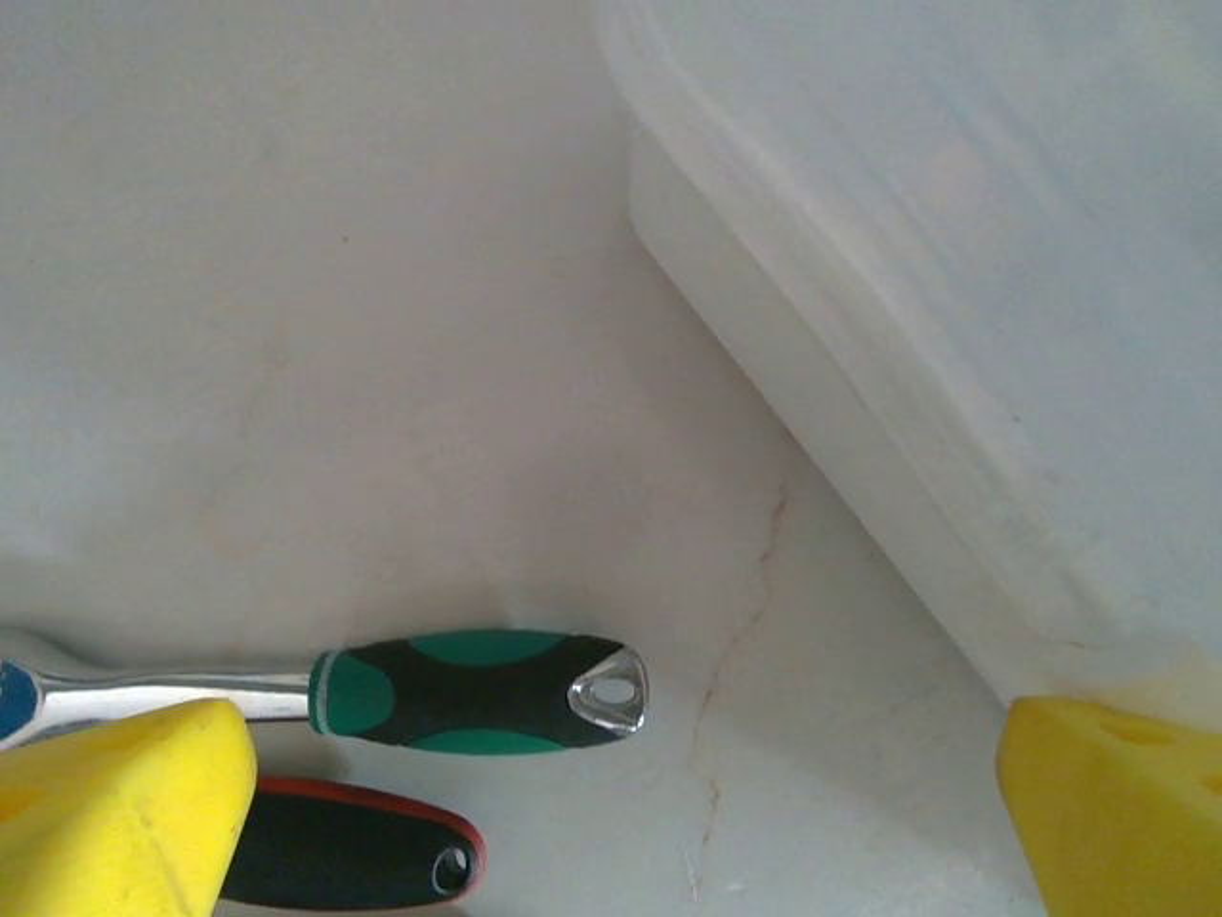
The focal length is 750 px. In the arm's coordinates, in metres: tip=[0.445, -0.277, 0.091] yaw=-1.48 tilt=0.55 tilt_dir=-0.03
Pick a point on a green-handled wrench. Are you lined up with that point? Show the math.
Green-handled wrench: pixel (478, 690)
Spot straight below the gripper: (604, 662)
Gap right in the picture ≈ -0.025 m
Gap up in the picture ≈ -0.005 m
Picture right, in the arm's axes = (cos(yaw), sin(yaw)) = (cos(-1.48), sin(-1.48)) = (0.091, -0.996)
Picture up, in the arm's axes = (-sin(yaw), cos(yaw)) = (0.996, 0.091)
Move = gap right × picture right + gap up × picture up = -0.025 × (0.091, -0.996) + (-0.005) × (0.996, 0.091) = (-0.007, 0.024) m
New position = tip + move = (0.445, -0.277) + (-0.007, 0.024) = (0.438, -0.253) m
Distance to move = √((-0.007)² + 0.024²) = 0.025 m
Lined up (within 0.02 m)? 0.025 ≥ 0.02, so no
